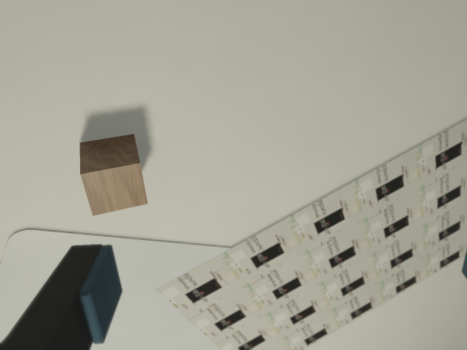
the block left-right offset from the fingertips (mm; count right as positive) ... -76
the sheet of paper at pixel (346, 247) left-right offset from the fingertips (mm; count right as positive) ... +74
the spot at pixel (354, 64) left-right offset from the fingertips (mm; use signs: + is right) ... +55
